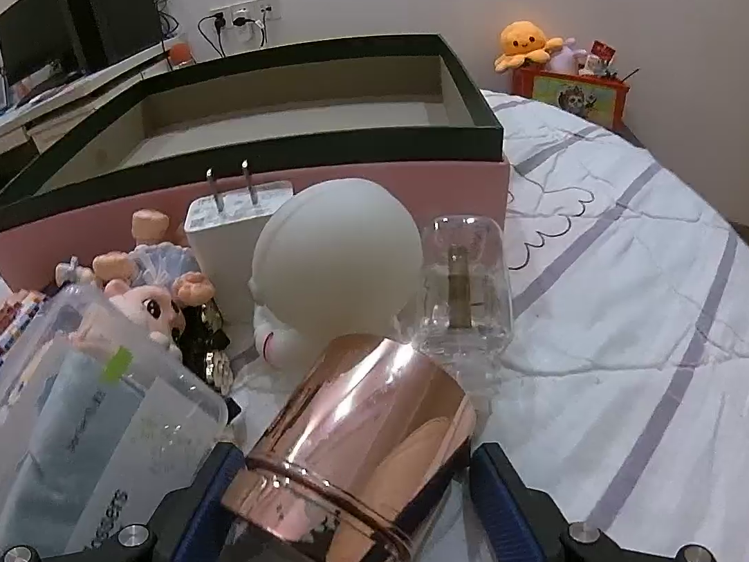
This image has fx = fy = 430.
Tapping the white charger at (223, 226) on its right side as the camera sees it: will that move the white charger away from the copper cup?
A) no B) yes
B
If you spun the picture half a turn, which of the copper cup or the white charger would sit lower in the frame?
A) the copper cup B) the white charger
B
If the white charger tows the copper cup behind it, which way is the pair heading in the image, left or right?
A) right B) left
B
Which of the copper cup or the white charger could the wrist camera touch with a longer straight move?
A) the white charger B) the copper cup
A
